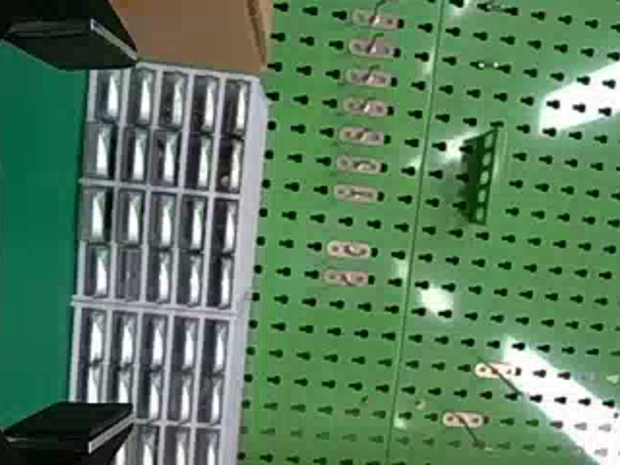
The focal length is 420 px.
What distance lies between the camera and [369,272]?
0.670m

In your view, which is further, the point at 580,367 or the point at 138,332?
the point at 580,367

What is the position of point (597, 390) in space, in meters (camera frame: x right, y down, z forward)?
(0.500, 0.275, 0.677)

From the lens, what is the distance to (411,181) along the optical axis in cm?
65.7

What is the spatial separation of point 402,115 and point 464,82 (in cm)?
11.2

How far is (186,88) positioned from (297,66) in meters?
0.203

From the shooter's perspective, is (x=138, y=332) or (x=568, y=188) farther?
(x=568, y=188)

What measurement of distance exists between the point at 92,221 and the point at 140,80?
17.7 cm

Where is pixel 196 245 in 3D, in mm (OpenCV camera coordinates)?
(-138, 16, 531)

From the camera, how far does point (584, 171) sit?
2.124 feet

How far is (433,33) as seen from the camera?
0.640 metres

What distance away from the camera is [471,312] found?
67.3 centimetres

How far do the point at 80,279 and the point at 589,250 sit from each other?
756mm

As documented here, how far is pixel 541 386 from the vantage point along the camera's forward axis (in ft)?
2.227

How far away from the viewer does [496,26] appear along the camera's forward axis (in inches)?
25.03

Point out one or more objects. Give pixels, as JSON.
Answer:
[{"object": "box", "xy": [192, 30]}]

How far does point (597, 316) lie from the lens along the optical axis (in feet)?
2.179
